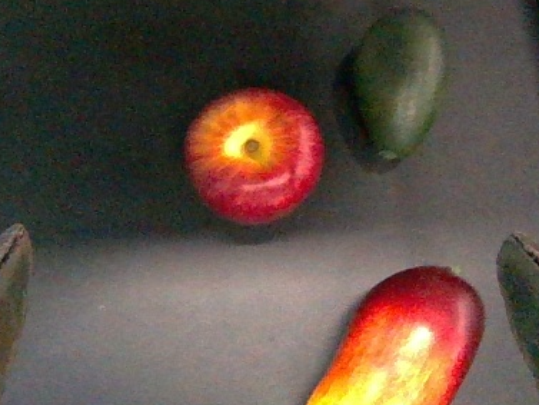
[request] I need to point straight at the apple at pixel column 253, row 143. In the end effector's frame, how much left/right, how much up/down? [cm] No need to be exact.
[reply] right: 1 cm, down: 9 cm
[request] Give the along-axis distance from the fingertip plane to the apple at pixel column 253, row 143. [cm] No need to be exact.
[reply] about 17 cm
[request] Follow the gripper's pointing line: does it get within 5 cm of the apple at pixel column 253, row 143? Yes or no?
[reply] no
